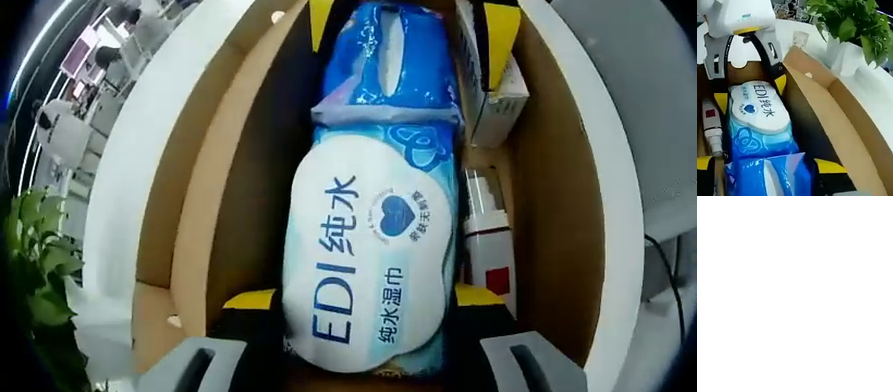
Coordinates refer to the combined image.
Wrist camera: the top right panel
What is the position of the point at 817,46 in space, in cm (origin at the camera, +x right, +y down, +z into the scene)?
(13.1, -27.3, 71.3)

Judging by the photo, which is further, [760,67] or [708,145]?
[760,67]

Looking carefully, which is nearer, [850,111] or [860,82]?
[850,111]

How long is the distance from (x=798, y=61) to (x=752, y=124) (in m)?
0.16

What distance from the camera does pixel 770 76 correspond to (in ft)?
0.69

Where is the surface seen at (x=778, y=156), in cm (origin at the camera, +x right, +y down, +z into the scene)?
(-1.6, 6.4, 14.2)

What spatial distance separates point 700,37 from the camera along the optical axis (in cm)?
51.4

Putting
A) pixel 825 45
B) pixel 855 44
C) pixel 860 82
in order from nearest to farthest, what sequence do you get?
1. pixel 855 44
2. pixel 860 82
3. pixel 825 45

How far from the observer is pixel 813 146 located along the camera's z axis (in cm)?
15.4

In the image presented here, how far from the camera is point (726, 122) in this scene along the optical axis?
174 mm

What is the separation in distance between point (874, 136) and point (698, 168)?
10.58 inches

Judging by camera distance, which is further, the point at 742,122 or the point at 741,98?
the point at 741,98

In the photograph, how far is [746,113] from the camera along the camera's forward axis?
162 mm

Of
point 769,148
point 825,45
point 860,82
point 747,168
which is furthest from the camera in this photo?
point 825,45

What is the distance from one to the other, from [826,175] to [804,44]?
21.46 inches

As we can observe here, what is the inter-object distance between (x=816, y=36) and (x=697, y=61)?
0.81 m

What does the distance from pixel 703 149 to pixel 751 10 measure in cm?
19.3

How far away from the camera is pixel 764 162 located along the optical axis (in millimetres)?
129

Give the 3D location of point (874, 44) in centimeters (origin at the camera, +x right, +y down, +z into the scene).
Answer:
(25.9, -15.8, 36.0)

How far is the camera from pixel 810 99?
0.18 m

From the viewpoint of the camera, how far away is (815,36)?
3.094 feet

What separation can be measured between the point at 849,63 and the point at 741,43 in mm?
437

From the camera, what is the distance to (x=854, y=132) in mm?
248
